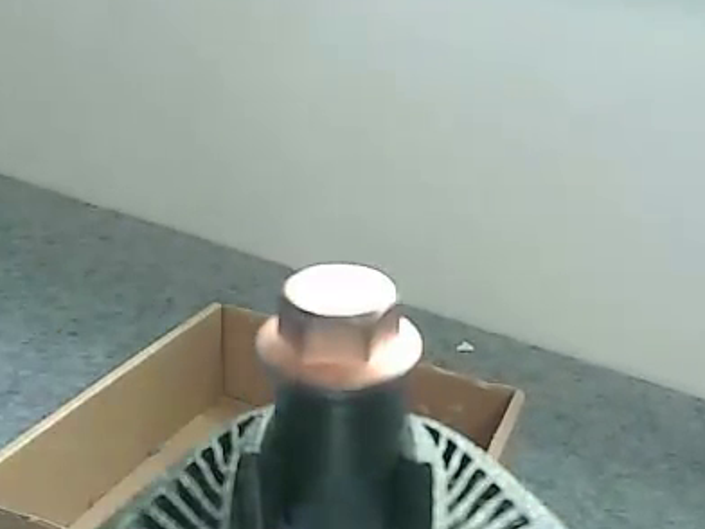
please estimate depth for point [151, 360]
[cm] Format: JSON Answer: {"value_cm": 34}
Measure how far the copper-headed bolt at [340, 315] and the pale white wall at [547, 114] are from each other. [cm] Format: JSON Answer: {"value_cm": 36}
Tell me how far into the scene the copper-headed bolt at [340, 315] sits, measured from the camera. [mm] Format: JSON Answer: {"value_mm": 104}
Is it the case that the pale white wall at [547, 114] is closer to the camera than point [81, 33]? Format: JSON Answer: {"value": true}
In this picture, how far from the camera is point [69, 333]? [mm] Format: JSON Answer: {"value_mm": 459}
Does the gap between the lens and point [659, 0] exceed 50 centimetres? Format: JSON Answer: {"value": false}
